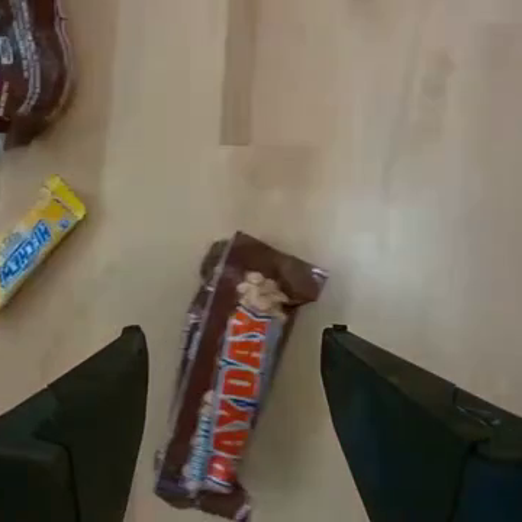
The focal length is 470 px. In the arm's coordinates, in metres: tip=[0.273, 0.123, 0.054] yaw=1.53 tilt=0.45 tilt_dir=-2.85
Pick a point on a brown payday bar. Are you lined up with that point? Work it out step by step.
Brown payday bar: pixel (231, 380)
Where the gripper would land: (246, 335)
Offset right in the picture ≈ -0.004 m
Offset up in the picture ≈ -0.014 m
Picture right, in the arm's axes = (cos(yaw), sin(yaw)) = (cos(1.53), sin(1.53)) = (0.041, 0.999)
Picture up, in the arm's axes = (-sin(yaw), cos(yaw)) = (-0.999, 0.041)
Move = offset right * picture right + offset up * picture up = -0.004 * (0.041, 0.999) + (-0.014) * (-0.999, 0.041) = (0.014, -0.005) m
Target = tip + move = (0.273, 0.123) + (0.014, -0.005) = (0.287, 0.118) m
Distance to move = sqrt(0.014^2 + (-0.005)^2) = 0.015 m
Lined up (within 0.02 m)? 0.015 < 0.02, so yes
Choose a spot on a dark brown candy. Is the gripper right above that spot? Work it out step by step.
Dark brown candy: pixel (16, 65)
Where the gripper would land: (246, 335)
Offset right in the picture ≈ -0.079 m
Offset up in the picture ≈ 0.093 m
Picture right, in the arm's axes = (cos(yaw), sin(yaw)) = (cos(1.53), sin(1.53)) = (0.041, 0.999)
Picture up, in the arm's axes = (-sin(yaw), cos(yaw)) = (-0.999, 0.041)
Move = offset right * picture right + offset up * picture up = -0.079 * (0.041, 0.999) + 0.093 * (-0.999, 0.041) = (-0.096, -0.075) m
Target = tip + move = (0.273, 0.123) + (-0.096, -0.075) = (0.177, 0.048) m
Distance to move = sqrt((-0.096)^2 + (-0.075)^2) = 0.122 m
Lined up (within 0.02 m)? 0.122 >= 0.02, so no
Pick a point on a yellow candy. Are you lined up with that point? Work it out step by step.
Yellow candy: pixel (16, 254)
Where the gripper would land: (246, 335)
Offset right in the picture ≈ -0.085 m
Offset up in the picture ≈ 0.028 m
Picture right, in the arm's axes = (cos(yaw), sin(yaw)) = (cos(1.53), sin(1.53)) = (0.041, 0.999)
Picture up, in the arm's axes = (-sin(yaw), cos(yaw)) = (-0.999, 0.041)
Move = offset right * picture right + offset up * picture up = -0.085 * (0.041, 0.999) + 0.028 * (-0.999, 0.041) = (-0.031, -0.084) m
Target = tip + move = (0.273, 0.123) + (-0.031, -0.084) = (0.242, 0.039) m
Distance to move = sqrt((-0.031)^2 + (-0.084)^2) = 0.090 m
Lined up (within 0.02 m)? 0.090 >= 0.02, so no
